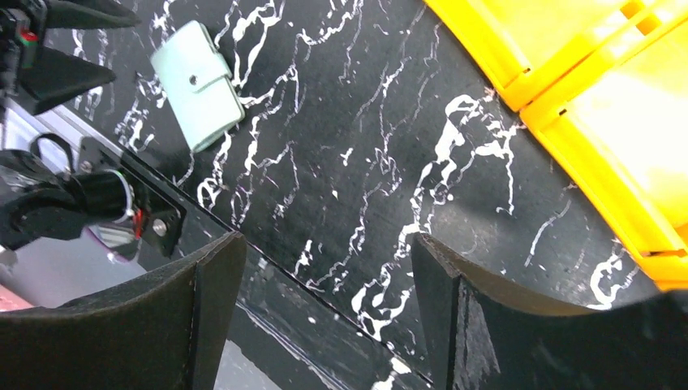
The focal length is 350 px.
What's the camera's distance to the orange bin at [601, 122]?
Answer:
21.5 centimetres
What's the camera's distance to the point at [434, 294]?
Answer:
11.2 centimetres
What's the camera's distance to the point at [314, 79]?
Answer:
30.1 centimetres
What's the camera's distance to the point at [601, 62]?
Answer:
15.2 centimetres
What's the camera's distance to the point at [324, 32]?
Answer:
29.1 centimetres
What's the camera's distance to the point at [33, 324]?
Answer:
4.7 centimetres
